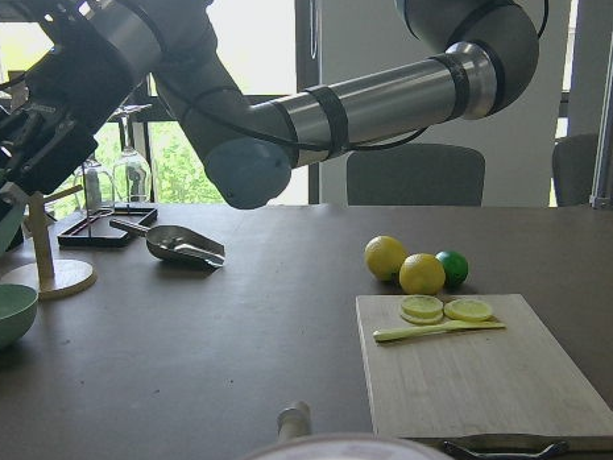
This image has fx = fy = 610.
In camera coordinates, the spot at (529,413) has a depth of 61.8 cm.
The straight-line distance between the spot at (280,104) and the spot at (156,222) is 79.6 cm.
Straight-line distance, the spot at (241,451) to the spot at (284,278): 43.7 cm.
As the crow flies, the spot at (285,256) to the spot at (529,413) is 57.1 cm.
The range from the camera to the spot at (241,451) is 59.0 cm.
Looking through the camera, the spot at (284,278) is about 100.5 cm away.
The distance from the camera to the spot at (156,222) is 133.2 cm.
